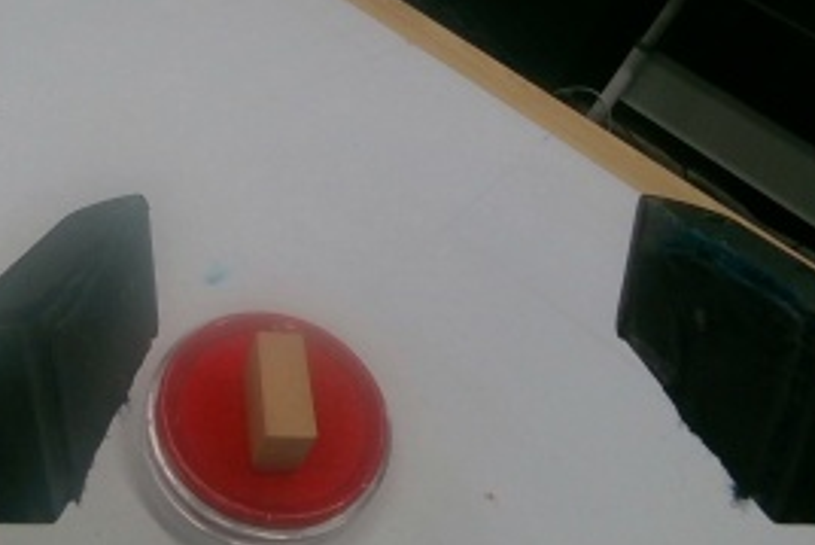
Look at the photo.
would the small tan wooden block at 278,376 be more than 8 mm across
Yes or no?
Yes.
